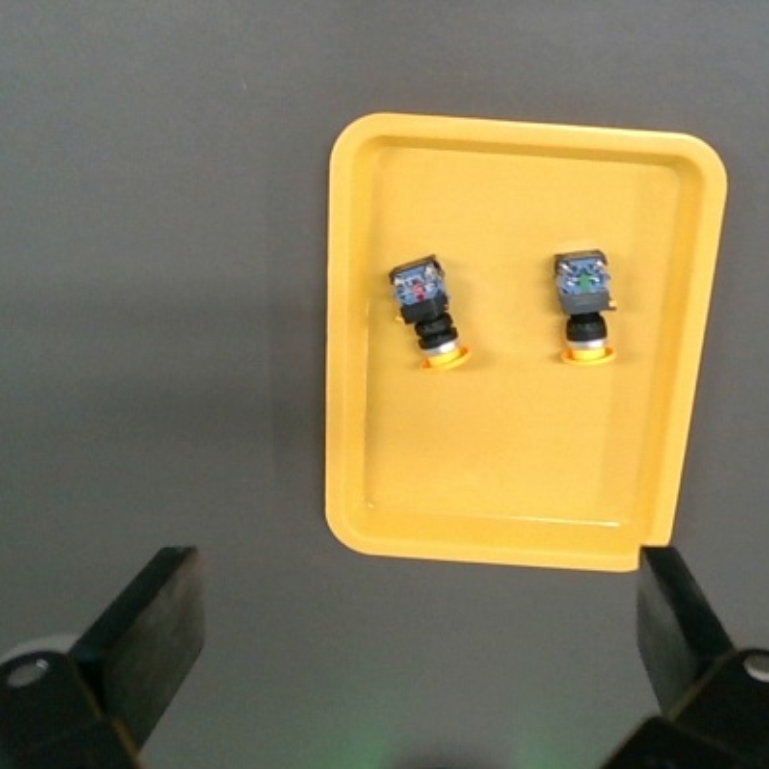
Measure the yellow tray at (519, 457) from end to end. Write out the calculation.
Real size ≈ 26.3 cm
Edges: (329, 330), (698, 356)
Size in the image = √((698 - 329)² + (356 - 330)²) = 370 px
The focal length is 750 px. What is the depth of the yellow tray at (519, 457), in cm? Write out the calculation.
Depth = focal length × real size / size in the image = 750 × 26.3 / 370 = 53.3 cm
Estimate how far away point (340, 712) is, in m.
0.658
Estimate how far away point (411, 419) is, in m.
0.577
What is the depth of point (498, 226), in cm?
53.3
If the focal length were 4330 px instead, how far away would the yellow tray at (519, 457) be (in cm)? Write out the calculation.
Depth = focal length × real size / size in the image = 4330 × 26.3 / 370 = 307.8 cm
